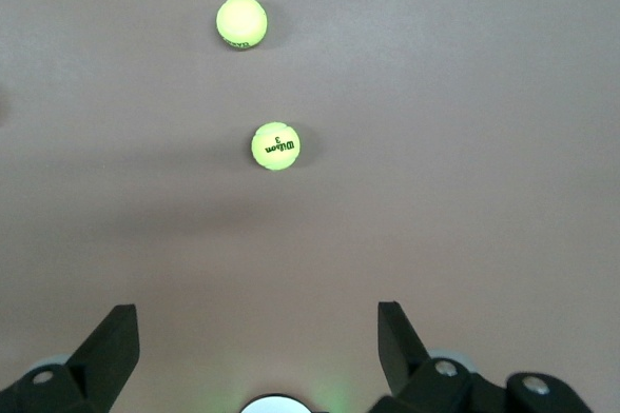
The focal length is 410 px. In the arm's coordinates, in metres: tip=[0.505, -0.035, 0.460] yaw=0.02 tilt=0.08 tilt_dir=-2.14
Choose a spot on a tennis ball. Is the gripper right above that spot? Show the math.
Tennis ball: at (241, 17)
Spot straight below the gripper: (287, 151)
Gap right in the image: about -0.058 m
Gap up in the image: about 0.179 m
Image right, in the arm's axes = (cos(yaw), sin(yaw)) = (cos(0.02), sin(0.02)) = (1.000, 0.020)
Image up, in the arm's axes = (-sin(yaw), cos(yaw)) = (-0.020, 1.000)
Move = gap right * image right + gap up * image up = -0.058 * (1.000, 0.020) + 0.179 * (-0.020, 1.000) = (-0.062, 0.178) m
New position = tip + move = (0.505, -0.035) + (-0.062, 0.178) = (0.443, 0.143) m
Length of the move = sqrt((-0.062)^2 + 0.178^2) = 0.188 m
Lined up (within 0.02 m)? 0.188 >= 0.02, so no
